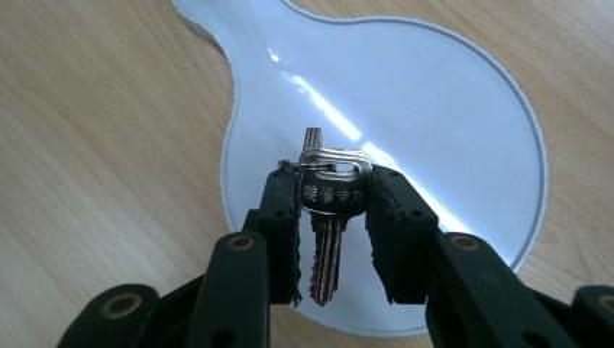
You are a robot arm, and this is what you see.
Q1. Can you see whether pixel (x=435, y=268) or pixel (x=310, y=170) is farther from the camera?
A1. That would be pixel (x=310, y=170).

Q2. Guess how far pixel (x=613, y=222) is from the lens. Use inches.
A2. 6.5 inches from the camera.

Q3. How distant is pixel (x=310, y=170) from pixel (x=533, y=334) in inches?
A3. Around 2.8 inches, point to point.

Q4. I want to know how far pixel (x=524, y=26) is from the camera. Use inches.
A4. Its depth is about 7.0 inches.

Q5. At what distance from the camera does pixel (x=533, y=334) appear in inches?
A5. Pixel (x=533, y=334) sits about 1.8 inches away.

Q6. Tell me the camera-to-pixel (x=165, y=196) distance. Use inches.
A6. 7.5 inches or so.

